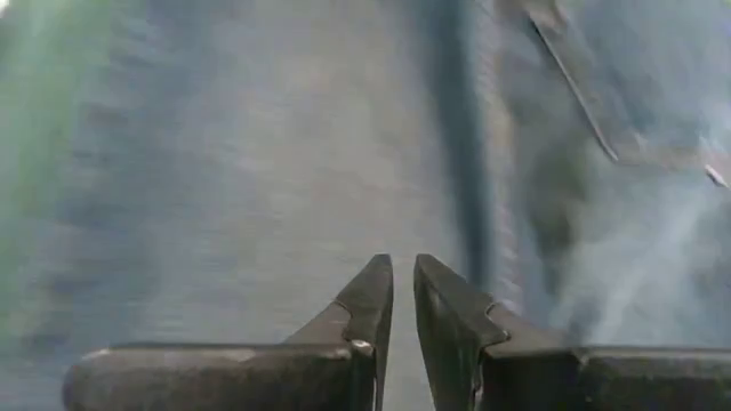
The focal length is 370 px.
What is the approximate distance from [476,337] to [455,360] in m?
0.013

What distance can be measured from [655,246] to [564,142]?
0.267 ft

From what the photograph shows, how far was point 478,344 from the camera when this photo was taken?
0.061 meters

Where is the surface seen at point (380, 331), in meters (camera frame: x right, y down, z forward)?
(0.002, 0.022, 0.066)

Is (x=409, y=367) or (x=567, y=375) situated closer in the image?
(x=567, y=375)

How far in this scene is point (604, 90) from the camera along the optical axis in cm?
24.5

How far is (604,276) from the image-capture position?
20.6cm

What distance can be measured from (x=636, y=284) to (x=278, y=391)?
0.237 metres

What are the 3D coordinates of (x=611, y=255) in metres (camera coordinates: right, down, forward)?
(0.140, 0.026, 0.211)

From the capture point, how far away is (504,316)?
2.68 inches

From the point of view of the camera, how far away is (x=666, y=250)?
0.714 ft

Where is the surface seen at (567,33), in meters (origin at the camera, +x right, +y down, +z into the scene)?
(0.141, -0.125, 0.261)

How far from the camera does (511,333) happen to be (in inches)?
2.43

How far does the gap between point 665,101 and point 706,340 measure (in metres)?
0.145

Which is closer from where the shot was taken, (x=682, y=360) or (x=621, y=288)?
(x=682, y=360)

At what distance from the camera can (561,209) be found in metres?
0.220

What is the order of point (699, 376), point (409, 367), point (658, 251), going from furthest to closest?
point (658, 251), point (409, 367), point (699, 376)

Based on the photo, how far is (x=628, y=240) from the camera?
0.709ft

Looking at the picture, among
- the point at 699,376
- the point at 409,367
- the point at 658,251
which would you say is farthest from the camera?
the point at 658,251

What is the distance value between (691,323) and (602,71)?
165mm

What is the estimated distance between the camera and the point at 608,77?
245 millimetres

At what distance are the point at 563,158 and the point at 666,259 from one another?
0.083 metres

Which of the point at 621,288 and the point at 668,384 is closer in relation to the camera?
the point at 668,384
